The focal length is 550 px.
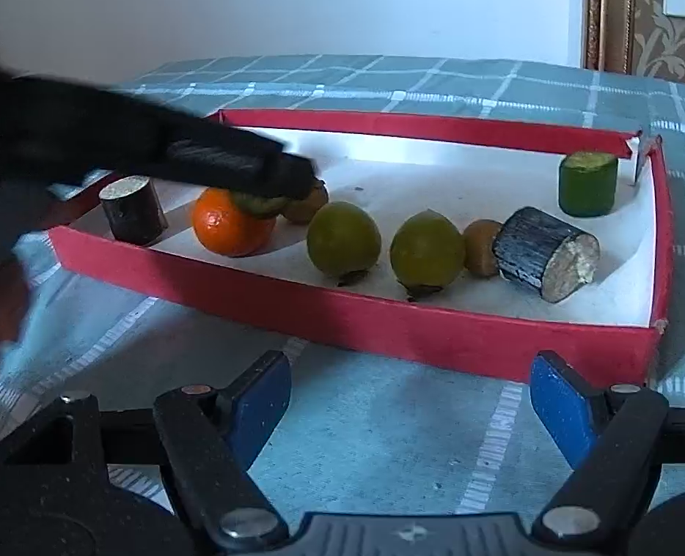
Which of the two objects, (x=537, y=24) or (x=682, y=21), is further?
(x=537, y=24)

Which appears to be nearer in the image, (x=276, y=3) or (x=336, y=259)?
(x=336, y=259)

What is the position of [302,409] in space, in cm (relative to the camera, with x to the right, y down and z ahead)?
(-1.6, 4.9, 20.2)

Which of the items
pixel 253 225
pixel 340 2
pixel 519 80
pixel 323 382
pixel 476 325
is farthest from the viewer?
pixel 340 2

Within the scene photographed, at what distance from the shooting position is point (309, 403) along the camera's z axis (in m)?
0.20

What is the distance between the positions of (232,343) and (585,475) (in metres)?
0.19

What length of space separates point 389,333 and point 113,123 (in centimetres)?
12.5

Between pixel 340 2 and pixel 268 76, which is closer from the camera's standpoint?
pixel 268 76

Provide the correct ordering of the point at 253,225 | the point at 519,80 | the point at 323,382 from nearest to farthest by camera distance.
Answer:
1. the point at 323,382
2. the point at 253,225
3. the point at 519,80

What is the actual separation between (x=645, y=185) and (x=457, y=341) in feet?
0.59

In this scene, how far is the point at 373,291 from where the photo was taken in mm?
254

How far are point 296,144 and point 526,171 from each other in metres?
0.17

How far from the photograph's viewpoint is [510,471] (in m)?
0.17

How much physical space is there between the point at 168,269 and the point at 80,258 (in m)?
0.08

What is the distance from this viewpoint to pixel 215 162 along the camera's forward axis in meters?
0.14

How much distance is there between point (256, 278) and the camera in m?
0.22

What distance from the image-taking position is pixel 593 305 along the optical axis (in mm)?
223

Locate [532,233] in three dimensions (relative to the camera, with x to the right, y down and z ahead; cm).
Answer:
(8.0, -1.8, 22.0)

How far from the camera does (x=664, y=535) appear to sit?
0.05 metres

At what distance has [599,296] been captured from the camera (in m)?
0.23

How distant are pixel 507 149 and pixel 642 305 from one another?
0.15 metres

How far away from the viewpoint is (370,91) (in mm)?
532

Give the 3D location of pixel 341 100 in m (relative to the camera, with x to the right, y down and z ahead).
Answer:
(-0.003, -0.171, 0.514)
